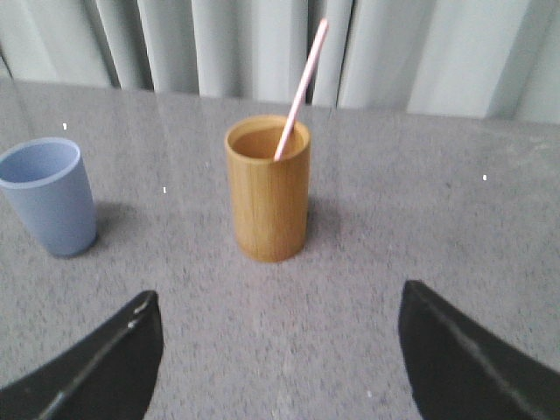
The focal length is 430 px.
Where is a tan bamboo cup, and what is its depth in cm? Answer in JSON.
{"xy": [269, 188], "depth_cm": 38.6}
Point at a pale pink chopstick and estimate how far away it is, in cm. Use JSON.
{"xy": [324, 25], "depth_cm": 39.6}
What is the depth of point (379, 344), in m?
0.38
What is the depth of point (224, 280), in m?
0.44
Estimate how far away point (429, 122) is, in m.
0.68
